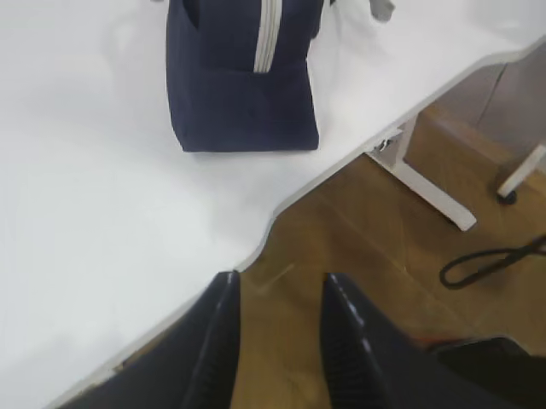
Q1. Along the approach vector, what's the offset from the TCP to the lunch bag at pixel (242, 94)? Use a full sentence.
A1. The remaining forward travel before the fingers are even with the lunch bag at pixel (242, 94) is 0.296 metres.

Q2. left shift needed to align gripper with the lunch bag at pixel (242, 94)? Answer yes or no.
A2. Yes.

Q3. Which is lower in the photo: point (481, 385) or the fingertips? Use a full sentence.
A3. In the photo, point (481, 385) appears lower than the fingertips.

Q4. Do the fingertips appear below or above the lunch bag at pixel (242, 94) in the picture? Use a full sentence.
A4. In the picture, the fingertips are below the lunch bag at pixel (242, 94).

